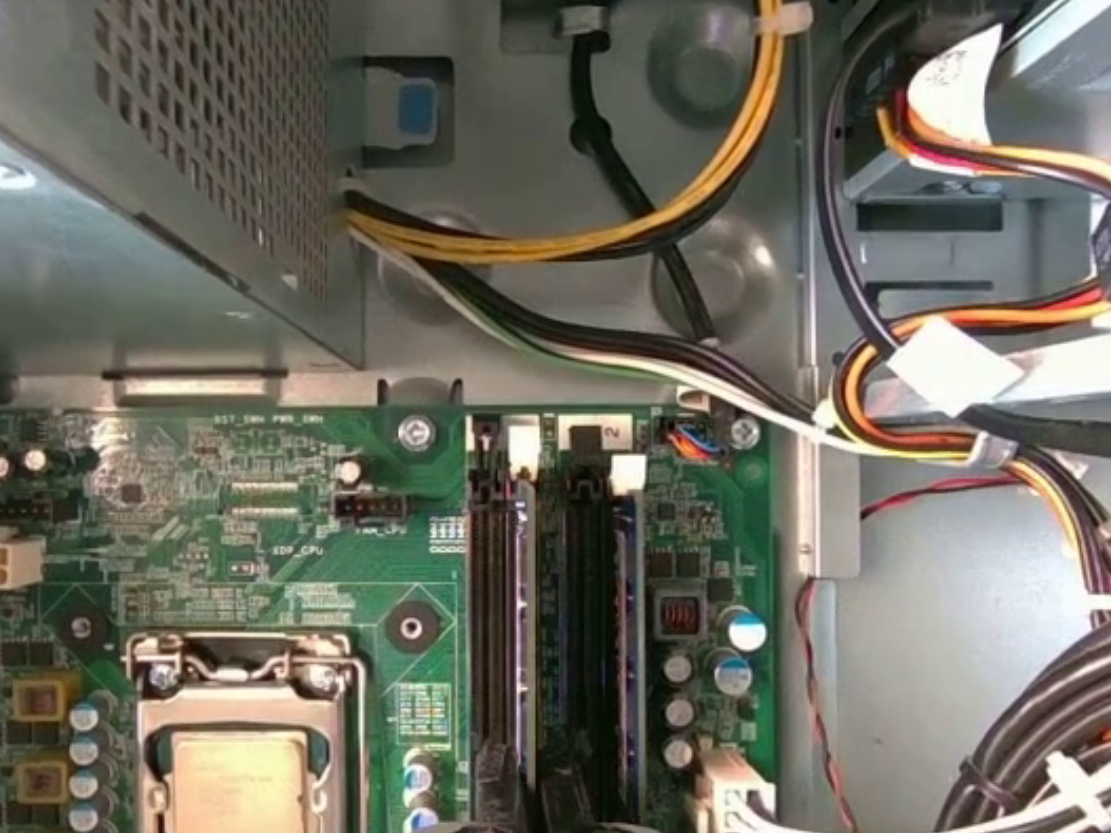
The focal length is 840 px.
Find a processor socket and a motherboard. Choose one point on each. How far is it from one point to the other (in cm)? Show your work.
Processor socket: pixel (241, 766), depth ≈ 18.1 cm
Motherboard: pixel (224, 509), depth ≈ 18.8 cm
Gap in the image plane ≈ 5.6 cm
Depth gap = 18.8 − 18.1 = 0.7 cm
Straight-line distance = √(gap in the image plane² + depth gap²) = √(5.6² + 0.7²) = 5.6 cm
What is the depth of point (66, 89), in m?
0.06
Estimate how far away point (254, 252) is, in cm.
11.0
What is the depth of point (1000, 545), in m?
0.20
